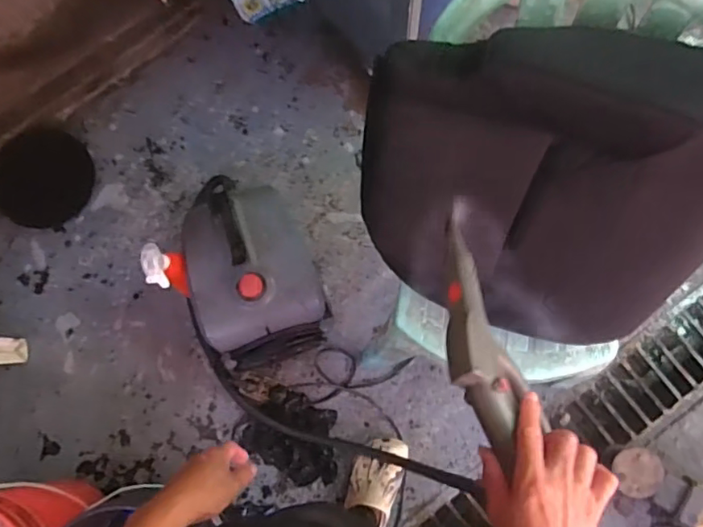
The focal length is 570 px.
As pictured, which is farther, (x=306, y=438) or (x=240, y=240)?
(x=306, y=438)

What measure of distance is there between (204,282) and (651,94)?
962mm

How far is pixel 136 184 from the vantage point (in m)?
1.594

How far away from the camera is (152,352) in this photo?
152.2 cm

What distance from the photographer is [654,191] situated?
0.675 meters

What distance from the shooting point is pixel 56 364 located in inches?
60.55

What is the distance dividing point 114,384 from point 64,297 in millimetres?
273

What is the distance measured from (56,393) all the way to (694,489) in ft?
5.346

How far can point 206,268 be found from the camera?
1.264 metres

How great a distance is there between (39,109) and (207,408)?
0.939 m

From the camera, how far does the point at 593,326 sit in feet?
2.987

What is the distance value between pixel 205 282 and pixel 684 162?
962 millimetres

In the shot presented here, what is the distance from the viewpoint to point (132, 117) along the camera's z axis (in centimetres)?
164.8

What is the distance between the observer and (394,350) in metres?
1.097

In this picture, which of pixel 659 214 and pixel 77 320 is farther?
pixel 77 320

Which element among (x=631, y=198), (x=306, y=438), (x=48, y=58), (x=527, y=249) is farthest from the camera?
(x=48, y=58)

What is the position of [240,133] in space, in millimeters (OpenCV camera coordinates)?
(-305, -352, 1612)

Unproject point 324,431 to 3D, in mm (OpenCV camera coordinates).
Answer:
(-71, 441, 1444)

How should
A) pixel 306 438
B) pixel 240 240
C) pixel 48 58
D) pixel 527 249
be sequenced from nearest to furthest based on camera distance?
pixel 527 249, pixel 240 240, pixel 306 438, pixel 48 58

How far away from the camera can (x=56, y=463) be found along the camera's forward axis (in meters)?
1.467

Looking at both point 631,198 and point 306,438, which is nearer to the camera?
point 631,198

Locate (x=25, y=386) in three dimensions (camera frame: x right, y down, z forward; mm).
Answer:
(-872, 334, 1524)

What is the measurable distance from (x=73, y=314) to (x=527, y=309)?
4.022 ft
